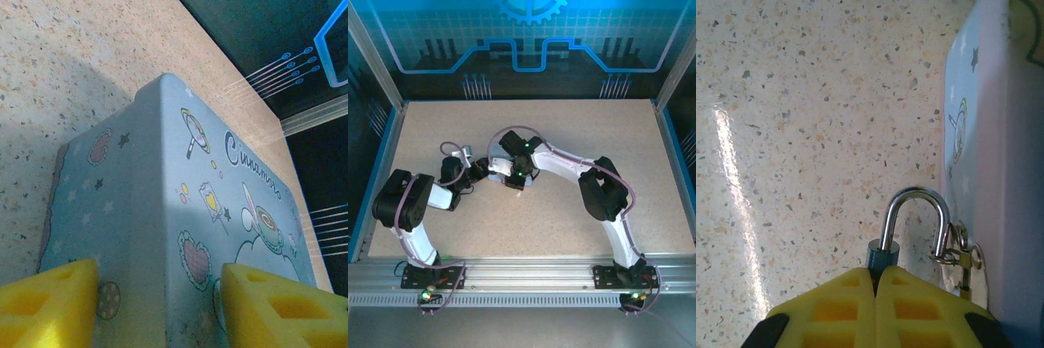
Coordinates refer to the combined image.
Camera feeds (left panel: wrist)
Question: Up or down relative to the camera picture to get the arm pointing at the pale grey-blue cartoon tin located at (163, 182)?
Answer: up

